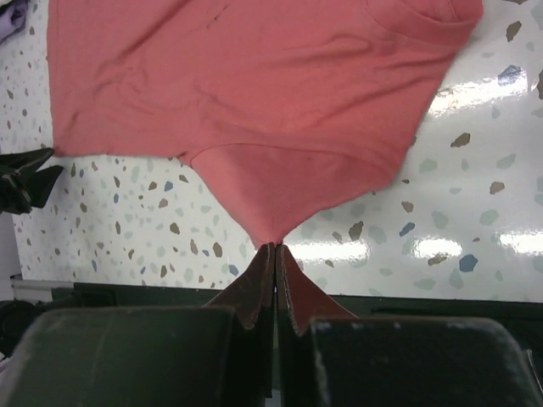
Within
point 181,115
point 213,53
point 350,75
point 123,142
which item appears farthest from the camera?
point 123,142

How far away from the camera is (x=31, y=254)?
0.683m

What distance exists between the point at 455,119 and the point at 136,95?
1.301ft

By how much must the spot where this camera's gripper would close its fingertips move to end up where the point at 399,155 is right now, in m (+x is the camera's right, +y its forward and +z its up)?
(0.105, 0.135, 0.063)

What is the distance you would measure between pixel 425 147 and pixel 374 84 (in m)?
0.070

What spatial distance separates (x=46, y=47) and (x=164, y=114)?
1.051 feet

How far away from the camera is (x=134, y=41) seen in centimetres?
44.5

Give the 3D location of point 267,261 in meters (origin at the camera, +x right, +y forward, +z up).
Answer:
(-0.004, 0.114, -0.018)

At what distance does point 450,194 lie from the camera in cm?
27.0

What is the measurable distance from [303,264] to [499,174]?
193 mm

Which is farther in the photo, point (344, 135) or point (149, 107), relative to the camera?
point (149, 107)

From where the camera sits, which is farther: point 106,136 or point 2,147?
point 2,147

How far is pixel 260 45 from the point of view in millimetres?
346

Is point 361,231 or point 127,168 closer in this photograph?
point 361,231

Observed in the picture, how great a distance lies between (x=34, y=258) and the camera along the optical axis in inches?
26.66

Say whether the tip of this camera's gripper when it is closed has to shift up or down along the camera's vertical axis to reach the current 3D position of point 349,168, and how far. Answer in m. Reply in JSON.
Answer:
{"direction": "up", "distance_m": 0.054}

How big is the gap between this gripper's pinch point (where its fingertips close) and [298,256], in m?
0.206

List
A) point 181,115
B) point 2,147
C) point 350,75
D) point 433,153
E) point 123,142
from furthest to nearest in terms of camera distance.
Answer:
point 2,147
point 123,142
point 181,115
point 350,75
point 433,153

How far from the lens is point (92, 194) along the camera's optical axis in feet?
1.765

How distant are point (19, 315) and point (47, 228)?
0.698 ft

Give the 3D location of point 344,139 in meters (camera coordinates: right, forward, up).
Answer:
(0.060, 0.302, 0.063)

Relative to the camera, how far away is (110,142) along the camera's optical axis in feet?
1.622

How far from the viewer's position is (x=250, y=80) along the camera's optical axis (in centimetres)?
35.7

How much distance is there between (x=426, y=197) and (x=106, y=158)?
1.495ft

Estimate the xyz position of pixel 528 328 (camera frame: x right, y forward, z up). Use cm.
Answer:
(18.6, 24.5, -8.9)

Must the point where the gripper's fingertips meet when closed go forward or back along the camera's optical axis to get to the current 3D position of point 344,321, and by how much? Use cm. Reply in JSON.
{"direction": "back", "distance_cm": 11.7}

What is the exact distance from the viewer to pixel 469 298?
0.271m
